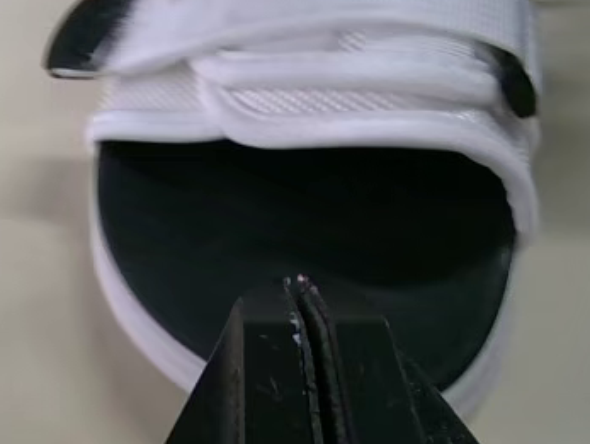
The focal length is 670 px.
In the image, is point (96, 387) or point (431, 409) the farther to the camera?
point (96, 387)

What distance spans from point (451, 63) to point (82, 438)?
97 mm

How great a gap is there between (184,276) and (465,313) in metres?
0.051

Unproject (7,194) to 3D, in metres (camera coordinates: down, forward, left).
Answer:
(-0.007, 0.167, 0.074)

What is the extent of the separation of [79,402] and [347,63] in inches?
3.30

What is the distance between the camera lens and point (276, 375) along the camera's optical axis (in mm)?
68

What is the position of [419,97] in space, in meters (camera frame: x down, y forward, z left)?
(-0.022, 0.123, -0.022)

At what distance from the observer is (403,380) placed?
6.8cm

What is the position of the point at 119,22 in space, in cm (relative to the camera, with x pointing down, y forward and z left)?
(-4.6, 15.4, 4.1)

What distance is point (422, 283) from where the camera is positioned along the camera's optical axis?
119 mm

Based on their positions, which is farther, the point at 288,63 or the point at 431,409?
the point at 288,63

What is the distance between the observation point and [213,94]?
0.137 meters

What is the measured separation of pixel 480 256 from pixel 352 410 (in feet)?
0.223

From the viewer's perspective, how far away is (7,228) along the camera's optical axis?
0.524 ft

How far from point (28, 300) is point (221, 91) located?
0.064 m

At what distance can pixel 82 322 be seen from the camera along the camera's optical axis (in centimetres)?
14.2

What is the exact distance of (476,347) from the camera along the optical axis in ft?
0.379

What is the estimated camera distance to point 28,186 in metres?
0.169

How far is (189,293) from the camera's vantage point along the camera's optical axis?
0.402 ft
